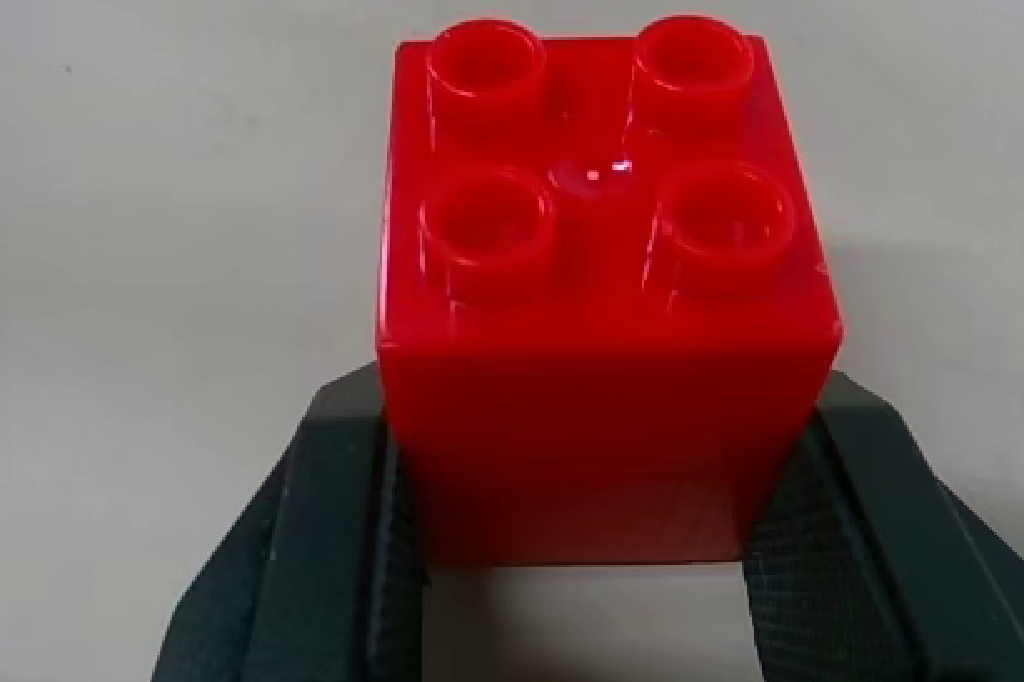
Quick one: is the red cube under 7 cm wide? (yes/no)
yes

